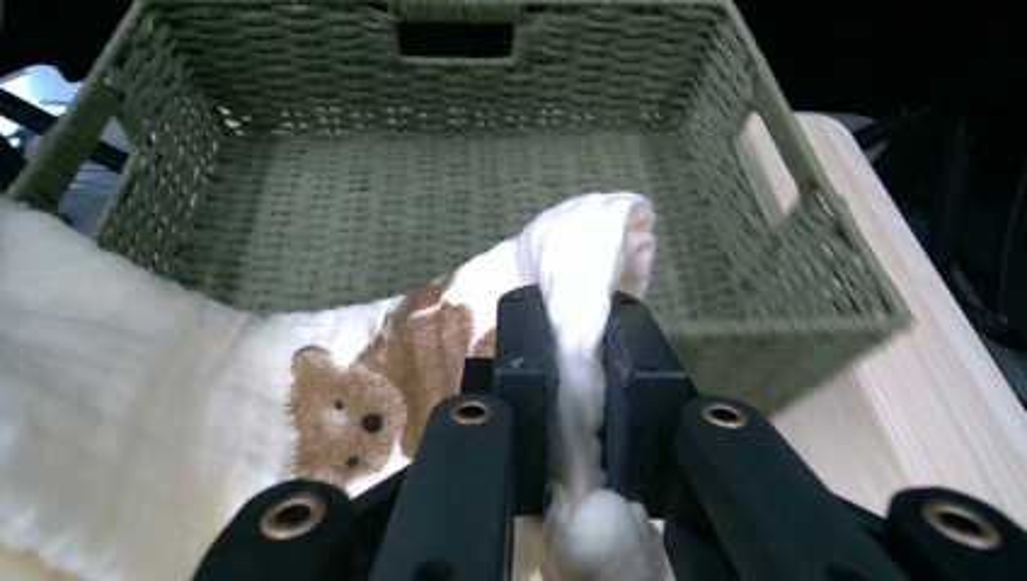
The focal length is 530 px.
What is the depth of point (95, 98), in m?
0.280
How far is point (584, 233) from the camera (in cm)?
9.3
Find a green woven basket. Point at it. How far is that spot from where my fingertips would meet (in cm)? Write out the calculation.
Where the fingertips would meet: pixel (554, 321), depth ≈ 11.2 cm
Green woven basket: pixel (362, 134), depth ≈ 43.0 cm
Forward = object depth − fingertip depth = 43.0 − 11.2 = 31.8 cm
Right of the fingertips ≈ -13.2 cm
Down from the fingertips ≈ -13.4 cm
Distance = √(forward² + right² + down²) = √(31.8² + (-13.2)² + (-13.4)²) = 36.9 cm
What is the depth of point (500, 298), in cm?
9.3
